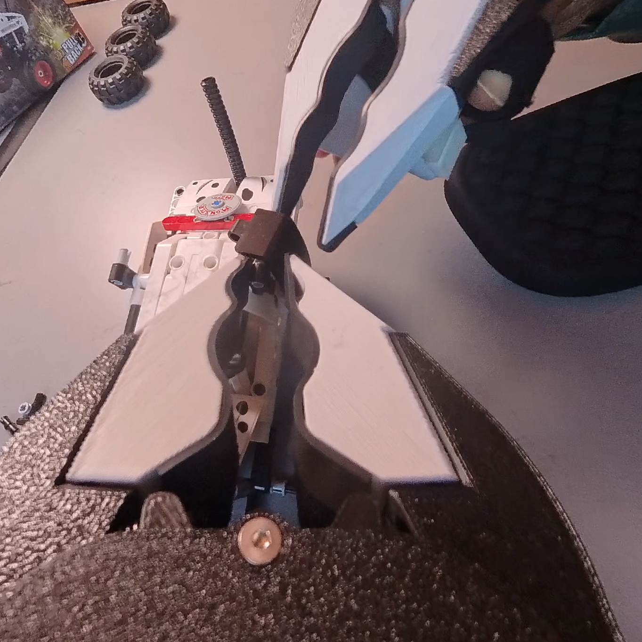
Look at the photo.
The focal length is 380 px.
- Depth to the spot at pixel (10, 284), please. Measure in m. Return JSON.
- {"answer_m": 0.278}
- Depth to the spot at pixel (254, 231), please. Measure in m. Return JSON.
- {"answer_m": 0.146}
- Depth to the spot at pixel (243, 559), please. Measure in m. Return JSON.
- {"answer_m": 0.051}
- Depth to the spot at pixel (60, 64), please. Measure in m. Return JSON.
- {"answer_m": 0.387}
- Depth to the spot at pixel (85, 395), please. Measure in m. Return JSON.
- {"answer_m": 0.074}
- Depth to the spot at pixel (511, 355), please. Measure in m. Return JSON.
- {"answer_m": 0.215}
